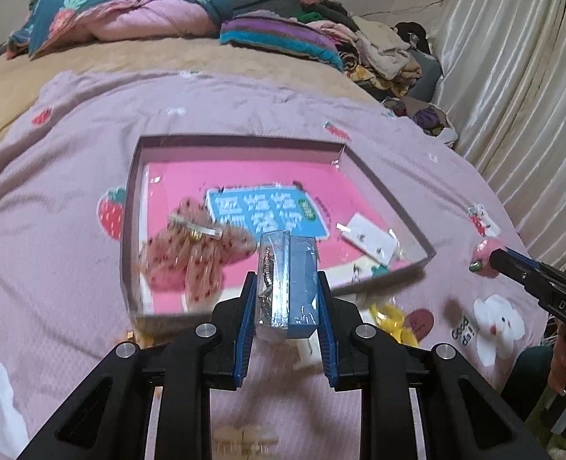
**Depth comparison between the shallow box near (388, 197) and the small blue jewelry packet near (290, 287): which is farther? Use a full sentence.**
Between the shallow box near (388, 197) and the small blue jewelry packet near (290, 287), the one lying at greater depth is the shallow box.

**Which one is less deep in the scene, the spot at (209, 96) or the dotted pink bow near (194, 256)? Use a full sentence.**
In the depth comparison of the spot at (209, 96) and the dotted pink bow near (194, 256), the closer one is the dotted pink bow near (194, 256).

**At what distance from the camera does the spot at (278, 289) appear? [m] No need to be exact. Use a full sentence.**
In camera coordinates, the spot at (278, 289) has a depth of 0.10 meters.

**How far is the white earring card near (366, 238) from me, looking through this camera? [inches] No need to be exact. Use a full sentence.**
From where the picture was taken, the white earring card near (366, 238) is about 12 inches away.

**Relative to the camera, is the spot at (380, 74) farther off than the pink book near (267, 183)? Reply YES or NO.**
YES.

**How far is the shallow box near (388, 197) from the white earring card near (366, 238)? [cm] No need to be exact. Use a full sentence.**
In the real scene, the shallow box near (388, 197) and the white earring card near (366, 238) are separated by 8 centimeters, point to point.

